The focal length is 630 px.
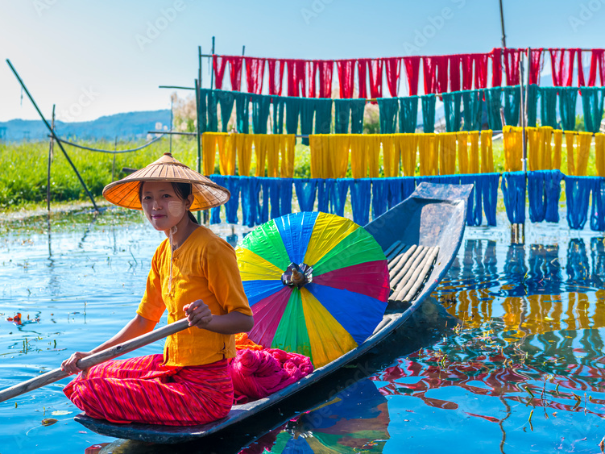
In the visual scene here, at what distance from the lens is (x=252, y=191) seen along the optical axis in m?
9.92

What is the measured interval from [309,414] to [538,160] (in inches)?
286

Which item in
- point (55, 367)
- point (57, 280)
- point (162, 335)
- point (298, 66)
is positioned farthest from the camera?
point (298, 66)

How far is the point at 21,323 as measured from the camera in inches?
238

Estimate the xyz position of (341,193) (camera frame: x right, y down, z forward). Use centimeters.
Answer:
(61, -52, 1002)

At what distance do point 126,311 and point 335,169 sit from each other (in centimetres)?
460

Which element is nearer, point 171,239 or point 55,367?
point 171,239

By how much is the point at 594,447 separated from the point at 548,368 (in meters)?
1.33

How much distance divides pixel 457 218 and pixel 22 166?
1518 cm

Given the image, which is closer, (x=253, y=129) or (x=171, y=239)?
(x=171, y=239)

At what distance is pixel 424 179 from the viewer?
993cm

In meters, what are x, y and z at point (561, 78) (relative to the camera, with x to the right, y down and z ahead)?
(3.96, -2.28, 9.96)

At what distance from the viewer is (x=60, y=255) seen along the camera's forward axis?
9824 millimetres

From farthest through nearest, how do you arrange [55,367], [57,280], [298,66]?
[298,66] > [57,280] > [55,367]

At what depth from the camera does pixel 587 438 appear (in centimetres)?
370

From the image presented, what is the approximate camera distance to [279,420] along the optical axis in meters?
3.96

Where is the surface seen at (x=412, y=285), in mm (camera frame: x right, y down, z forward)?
(1074, 570, 6284)

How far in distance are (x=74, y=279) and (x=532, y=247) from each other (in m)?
7.16

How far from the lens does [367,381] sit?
15.3 ft

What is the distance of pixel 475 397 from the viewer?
432cm

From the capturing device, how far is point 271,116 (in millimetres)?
10246

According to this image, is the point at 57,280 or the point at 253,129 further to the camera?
the point at 253,129

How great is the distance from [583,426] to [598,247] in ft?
24.3
